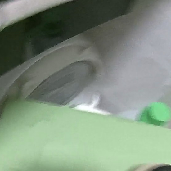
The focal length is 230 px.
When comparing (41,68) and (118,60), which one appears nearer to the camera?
(41,68)

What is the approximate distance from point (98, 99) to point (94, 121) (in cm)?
30.2

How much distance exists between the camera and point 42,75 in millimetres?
380

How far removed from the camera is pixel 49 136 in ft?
1.05

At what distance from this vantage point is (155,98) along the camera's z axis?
507 mm

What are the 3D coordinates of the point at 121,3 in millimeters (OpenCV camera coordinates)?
(54, -140, 369)

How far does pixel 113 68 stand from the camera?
0.56m

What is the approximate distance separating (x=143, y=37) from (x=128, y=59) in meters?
0.07

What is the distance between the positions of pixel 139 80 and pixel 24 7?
15.22 inches

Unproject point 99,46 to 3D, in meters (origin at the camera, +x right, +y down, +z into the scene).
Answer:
(0.031, -0.095, 0.555)

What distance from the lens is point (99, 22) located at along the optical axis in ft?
1.21

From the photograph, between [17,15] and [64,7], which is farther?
[64,7]

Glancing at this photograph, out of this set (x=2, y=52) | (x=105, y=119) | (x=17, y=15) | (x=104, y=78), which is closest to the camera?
(x=17, y=15)

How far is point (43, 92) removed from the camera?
1.341 ft

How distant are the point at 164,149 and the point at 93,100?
0.29 metres

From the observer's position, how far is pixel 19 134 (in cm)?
31.2

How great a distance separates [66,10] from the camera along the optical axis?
10.80 inches
